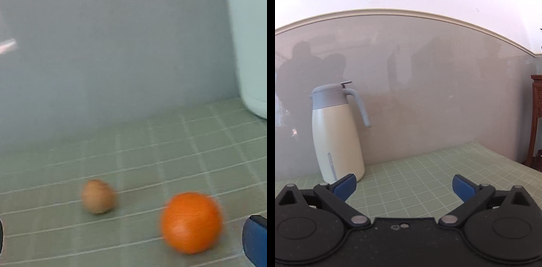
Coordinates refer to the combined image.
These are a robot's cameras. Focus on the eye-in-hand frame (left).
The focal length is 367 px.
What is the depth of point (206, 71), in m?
0.436
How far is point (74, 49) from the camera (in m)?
0.426
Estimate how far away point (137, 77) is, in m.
0.439
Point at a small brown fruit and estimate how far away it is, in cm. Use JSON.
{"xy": [98, 196], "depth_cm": 27.8}
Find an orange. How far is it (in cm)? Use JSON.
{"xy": [191, 223], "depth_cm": 21.5}
